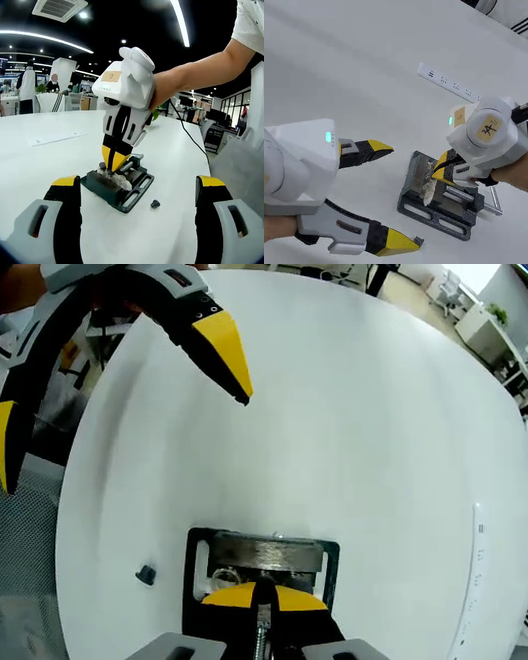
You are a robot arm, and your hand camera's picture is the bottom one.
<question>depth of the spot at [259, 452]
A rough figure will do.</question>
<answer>It's about 21cm away.</answer>
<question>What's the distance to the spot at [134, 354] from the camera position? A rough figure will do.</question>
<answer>It's 24cm away.</answer>
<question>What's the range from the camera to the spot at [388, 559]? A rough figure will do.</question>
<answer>19cm from the camera.</answer>
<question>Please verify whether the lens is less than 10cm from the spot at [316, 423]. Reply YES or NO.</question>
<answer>NO</answer>
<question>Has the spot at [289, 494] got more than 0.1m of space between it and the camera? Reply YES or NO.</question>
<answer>YES</answer>
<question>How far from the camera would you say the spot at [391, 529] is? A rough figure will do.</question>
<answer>About 20cm.</answer>
